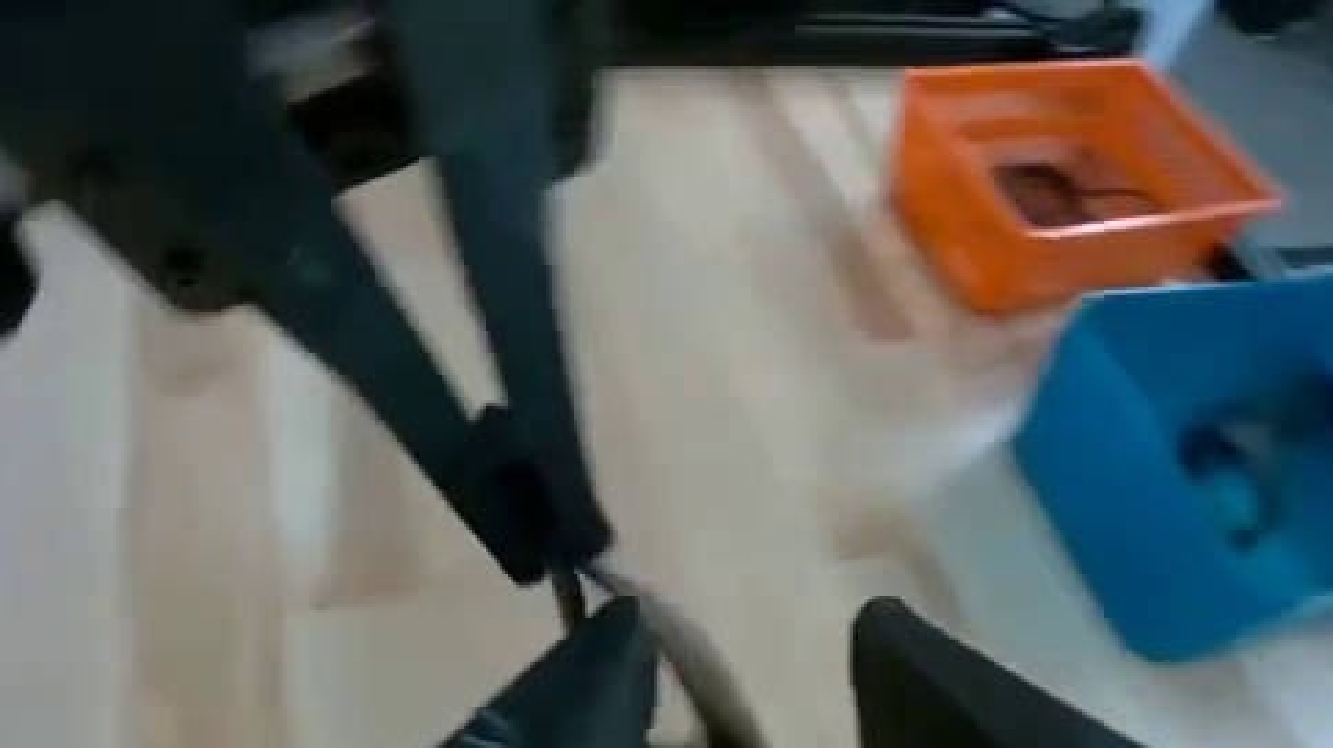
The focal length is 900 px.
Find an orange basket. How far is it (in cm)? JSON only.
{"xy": [1074, 189], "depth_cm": 45.7}
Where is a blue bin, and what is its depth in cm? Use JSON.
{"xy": [1295, 443], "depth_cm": 39.1}
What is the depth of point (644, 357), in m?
0.352
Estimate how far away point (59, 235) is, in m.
0.331
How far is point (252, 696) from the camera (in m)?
0.252
